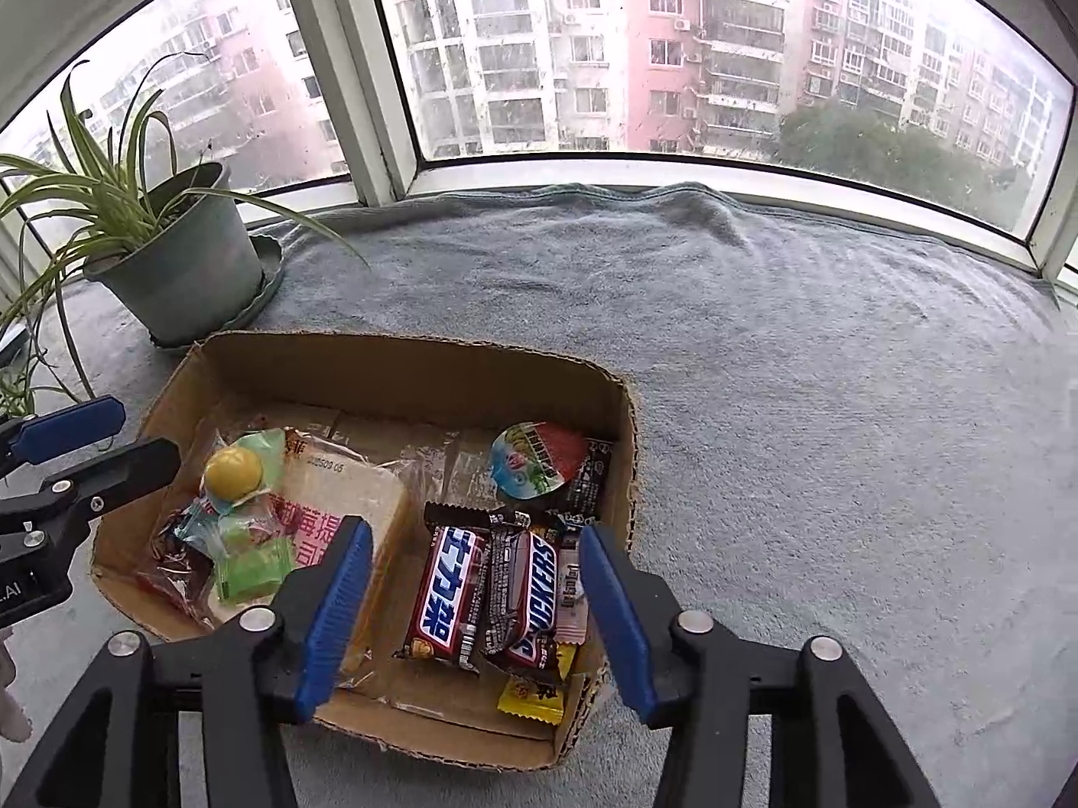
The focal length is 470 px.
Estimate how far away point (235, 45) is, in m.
0.313
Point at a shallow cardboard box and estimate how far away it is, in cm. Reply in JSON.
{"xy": [393, 363], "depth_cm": 24.2}
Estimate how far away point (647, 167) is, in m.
0.376
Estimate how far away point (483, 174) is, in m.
0.407
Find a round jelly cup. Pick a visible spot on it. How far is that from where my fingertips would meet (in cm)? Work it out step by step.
Where the fingertips would meet: at (474, 540), depth ~ 12.9 cm
Round jelly cup: at (536, 459), depth ~ 22.1 cm
Forward = object depth - fingertip depth = 22.1 - 12.9 = 9.2 cm
Right of the fingertips ~ 3.0 cm
Down from the fingertips ~ -1.3 cm
Distance = sqrt(forward**2 + right**2 + down**2) = sqrt(9.2**2 + 3.0**2 + (-1.3)**2) = 9.8 cm
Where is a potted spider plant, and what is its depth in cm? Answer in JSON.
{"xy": [179, 264], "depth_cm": 29.3}
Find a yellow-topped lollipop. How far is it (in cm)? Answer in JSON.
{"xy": [234, 472], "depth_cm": 20.4}
